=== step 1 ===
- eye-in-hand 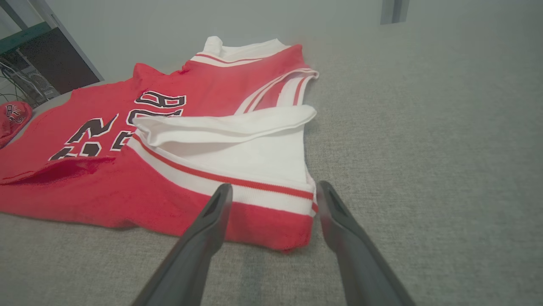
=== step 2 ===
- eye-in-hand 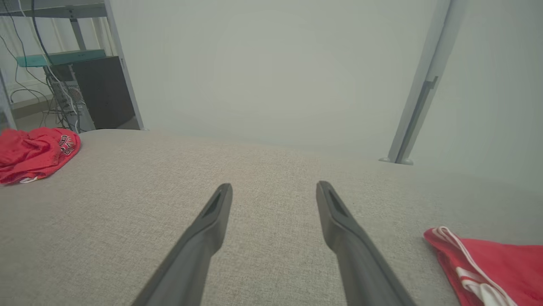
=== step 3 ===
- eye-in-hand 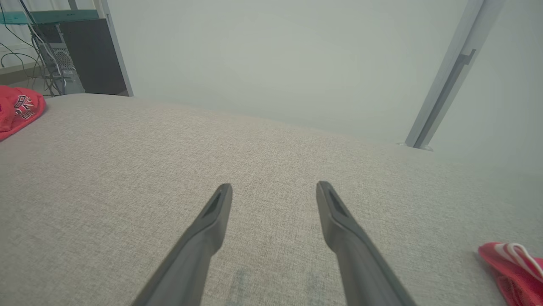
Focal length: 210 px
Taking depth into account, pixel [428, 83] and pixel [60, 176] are 72.3 cm apart.
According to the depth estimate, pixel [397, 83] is 54.1 cm from the camera.
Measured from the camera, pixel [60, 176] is 20.8 cm away.
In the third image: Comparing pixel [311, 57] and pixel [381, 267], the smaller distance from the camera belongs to pixel [381, 267].
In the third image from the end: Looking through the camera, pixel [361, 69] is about 21.5 cm away.
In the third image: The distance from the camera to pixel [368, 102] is 58.3 cm.
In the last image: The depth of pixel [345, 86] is 57.2 cm.
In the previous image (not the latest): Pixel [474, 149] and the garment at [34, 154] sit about 105.6 cm from each other.
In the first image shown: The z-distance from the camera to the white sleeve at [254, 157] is 13.9 cm.
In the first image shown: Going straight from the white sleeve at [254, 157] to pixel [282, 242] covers 5.6 cm.
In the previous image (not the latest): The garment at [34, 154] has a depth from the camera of 34.0 cm.
